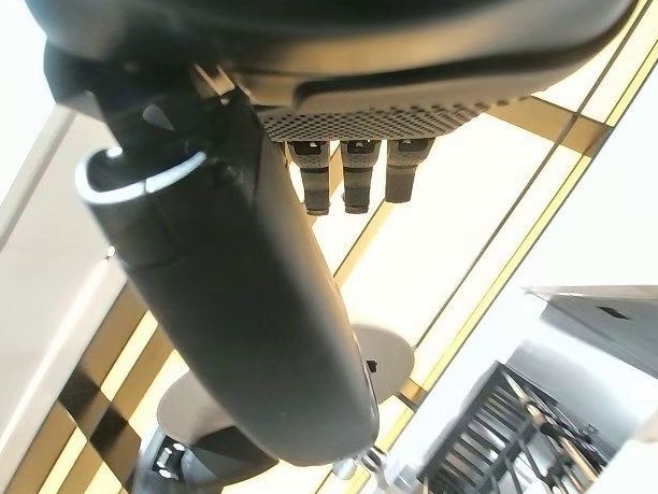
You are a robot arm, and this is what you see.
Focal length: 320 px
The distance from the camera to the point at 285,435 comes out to 8.0 cm.
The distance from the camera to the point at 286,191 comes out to 6.0 cm.
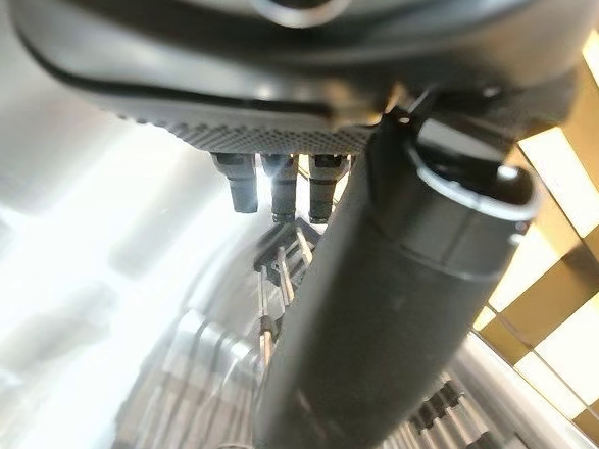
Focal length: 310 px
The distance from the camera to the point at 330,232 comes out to 6.5 cm.
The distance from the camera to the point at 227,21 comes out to 4.4 cm.
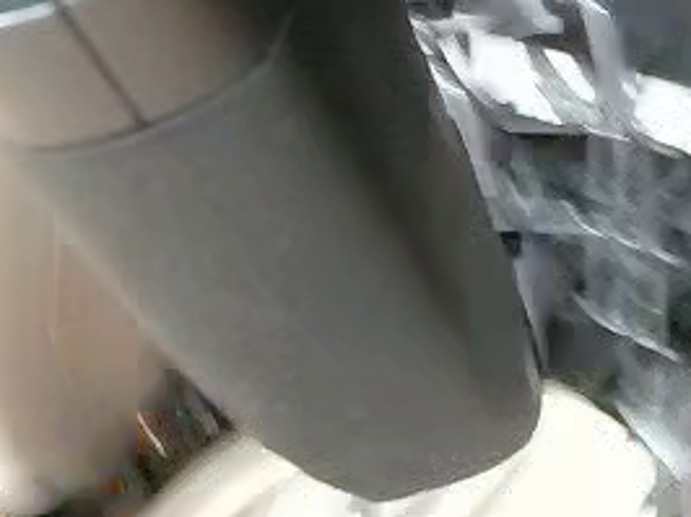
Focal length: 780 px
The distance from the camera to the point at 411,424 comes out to 8.4 cm.
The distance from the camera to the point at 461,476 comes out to 9.4 cm.
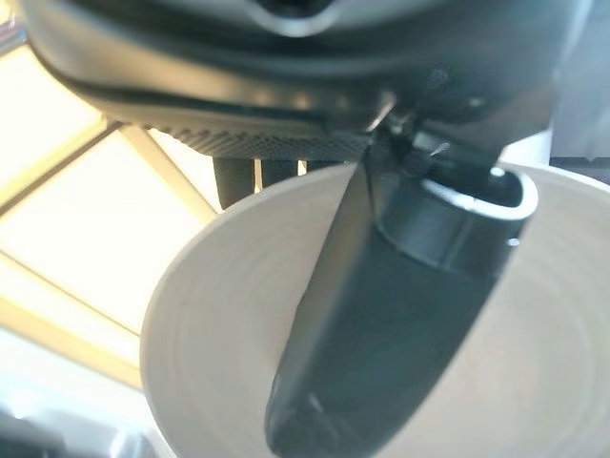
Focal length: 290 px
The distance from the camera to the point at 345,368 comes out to 6.3 cm.
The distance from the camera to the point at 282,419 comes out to 7.3 cm.
